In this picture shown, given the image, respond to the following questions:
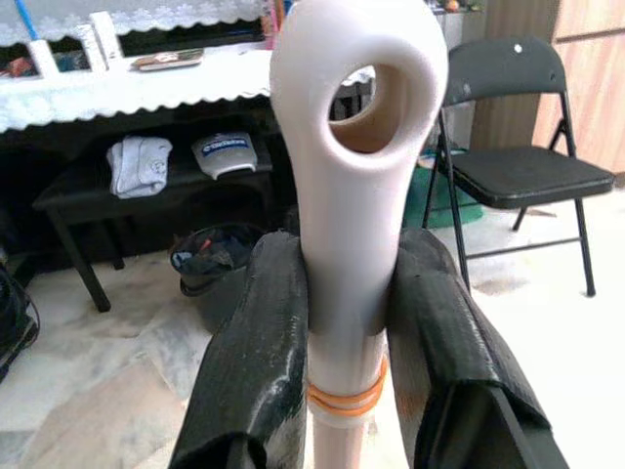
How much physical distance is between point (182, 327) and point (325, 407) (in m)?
1.192

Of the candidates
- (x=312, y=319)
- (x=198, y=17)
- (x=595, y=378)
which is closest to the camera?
(x=312, y=319)

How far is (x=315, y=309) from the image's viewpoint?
86mm

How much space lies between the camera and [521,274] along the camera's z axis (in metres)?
1.250

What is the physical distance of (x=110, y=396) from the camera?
1010 millimetres

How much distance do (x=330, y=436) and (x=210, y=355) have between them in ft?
0.229

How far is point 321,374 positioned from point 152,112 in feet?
3.633

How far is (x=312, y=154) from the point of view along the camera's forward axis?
65 millimetres

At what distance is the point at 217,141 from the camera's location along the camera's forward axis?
3.786 feet

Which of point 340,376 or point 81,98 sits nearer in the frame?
point 340,376

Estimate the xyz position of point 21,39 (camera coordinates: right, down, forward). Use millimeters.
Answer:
(-827, -542, 1126)

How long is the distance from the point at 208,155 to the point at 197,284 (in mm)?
362

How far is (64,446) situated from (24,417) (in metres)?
0.160

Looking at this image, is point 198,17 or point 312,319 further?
point 198,17

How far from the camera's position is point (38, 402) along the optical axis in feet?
3.328

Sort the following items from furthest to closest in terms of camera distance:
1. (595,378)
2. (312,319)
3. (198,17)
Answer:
(198,17), (595,378), (312,319)

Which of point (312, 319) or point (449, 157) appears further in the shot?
point (449, 157)

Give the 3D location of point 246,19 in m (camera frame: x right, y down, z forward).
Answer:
(-0.208, -0.647, 1.207)

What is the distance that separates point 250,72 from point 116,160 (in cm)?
43.2

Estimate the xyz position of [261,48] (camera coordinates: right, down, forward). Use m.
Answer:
(-0.150, -0.513, 1.112)

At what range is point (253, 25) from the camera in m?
1.221

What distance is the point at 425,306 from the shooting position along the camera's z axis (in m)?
0.069

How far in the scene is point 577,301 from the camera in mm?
1137
